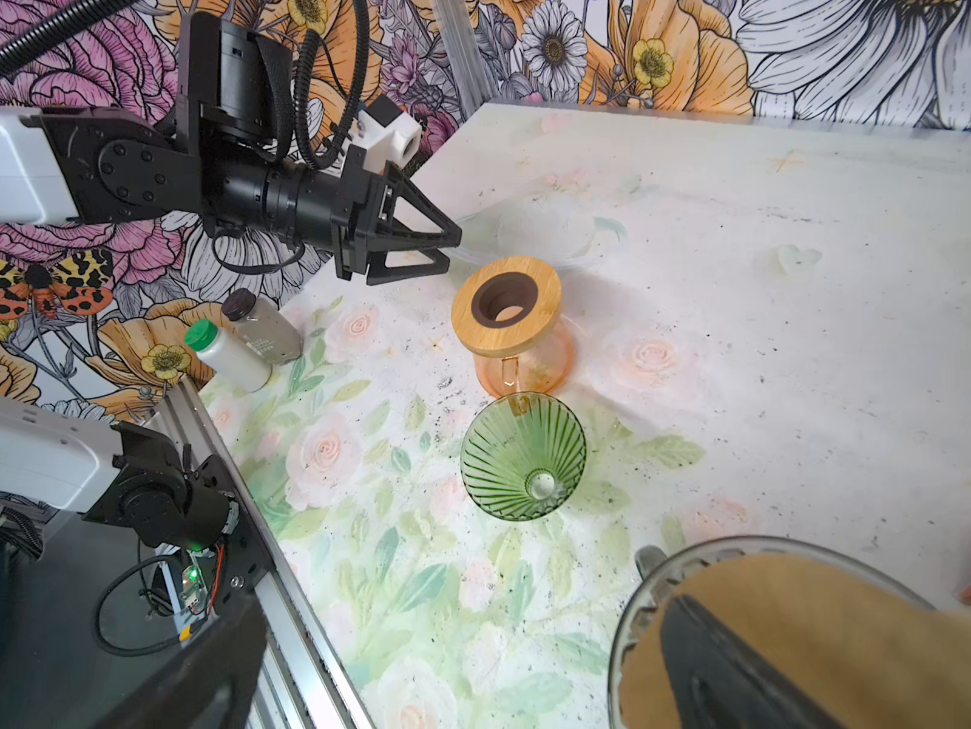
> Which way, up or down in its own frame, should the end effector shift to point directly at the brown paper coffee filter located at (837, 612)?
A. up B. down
B
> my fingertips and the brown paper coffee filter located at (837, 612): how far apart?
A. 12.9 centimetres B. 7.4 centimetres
A
